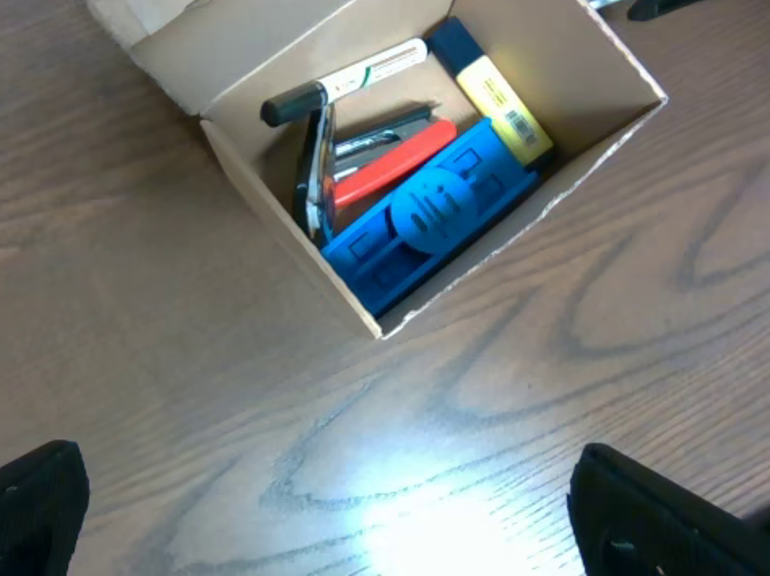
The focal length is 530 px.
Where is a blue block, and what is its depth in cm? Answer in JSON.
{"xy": [397, 244], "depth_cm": 32.3}
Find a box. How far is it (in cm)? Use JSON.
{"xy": [257, 41], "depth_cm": 25.8}
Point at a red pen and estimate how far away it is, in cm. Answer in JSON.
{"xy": [429, 140], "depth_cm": 33.2}
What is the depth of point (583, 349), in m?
0.35
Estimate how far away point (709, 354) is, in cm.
35.2
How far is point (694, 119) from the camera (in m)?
0.37
